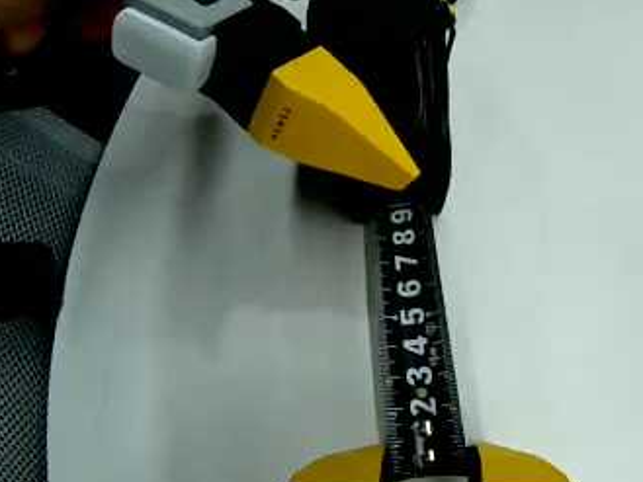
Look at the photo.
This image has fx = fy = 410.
true distance the tape measure at <384, 16> to the surface at <374, 424>: 137 millimeters
the surface at <614, 387> depth: 111 millimeters
estimated depth of the surface at <374, 424>: 134 millimeters
further back: the tape measure at <384, 16> or the surface at <440, 135>: the surface at <440, 135>
depth to the surface at <182, 365>: 167 millimeters
the surface at <593, 153> observed depth: 155 millimeters
